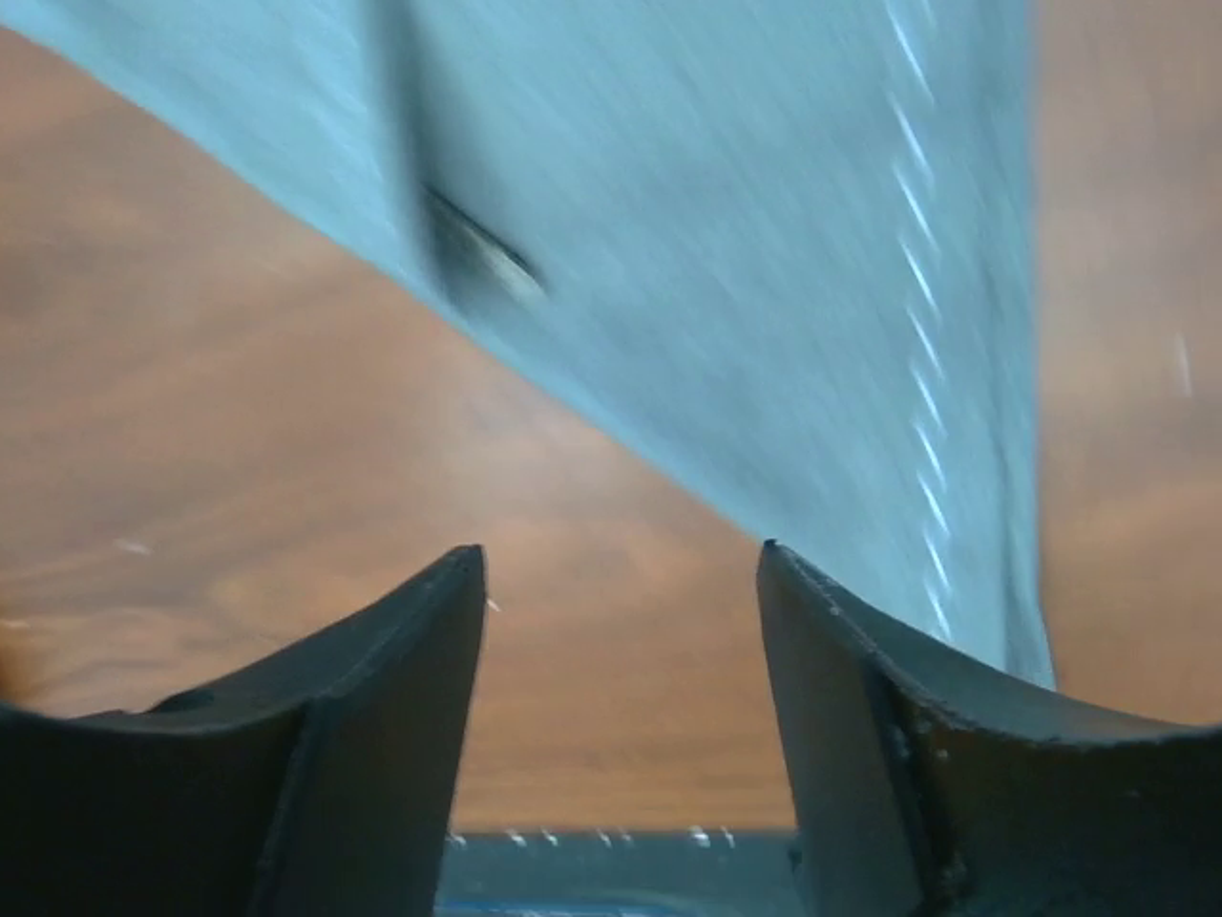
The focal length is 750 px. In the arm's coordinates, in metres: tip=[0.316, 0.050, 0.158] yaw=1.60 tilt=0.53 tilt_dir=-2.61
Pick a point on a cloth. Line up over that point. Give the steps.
Cloth: pixel (736, 220)
Where the gripper would land: (728, 367)
Error right in the image ~ 0.001 m
Error up in the image ~ 0.052 m
Image right, in the arm's axes = (cos(yaw), sin(yaw)) = (cos(1.60), sin(1.60)) = (-0.029, 1.000)
Image up, in the arm's axes = (-sin(yaw), cos(yaw)) = (-1.000, -0.029)
Move = error right * image right + error up * image up = 0.001 * (-0.029, 1.000) + 0.052 * (-1.000, -0.029) = (-0.052, -0.001) m
Target = tip + move = (0.316, 0.050) + (-0.052, -0.001) = (0.264, 0.049) m
Length of the move = sqrt((-0.052)**2 + (-0.001)**2) = 0.052 m
Lined up to begin with (within 0.02 m)? 0.052 >= 0.02, so no
